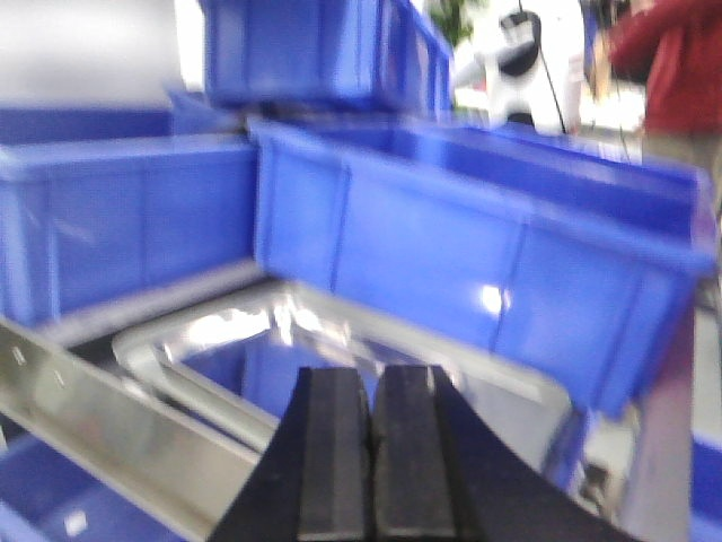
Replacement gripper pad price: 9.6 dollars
Question: Estimate the camera's range to the point seen at (340, 339).
Answer: 556 mm

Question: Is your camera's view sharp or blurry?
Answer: Somewhat blurry

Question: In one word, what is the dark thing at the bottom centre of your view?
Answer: Gripper

Question: Guess how far point (455, 195) is from the lens.
Answer: 513 mm

Question: From where the camera stands, is point (558, 473) or point (191, 151) closer?
Answer: Point (558, 473)

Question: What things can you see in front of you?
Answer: Blue bins, a metal frame, dark gripper fingers

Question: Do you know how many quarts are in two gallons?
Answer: Eight quarts

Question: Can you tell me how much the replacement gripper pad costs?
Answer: The replacement gripper pad costs 9.6 dollars.

Question: How much farther away does the blue bin seen at (474, 237) sit than point (662, 248)?
Answer: 75 mm

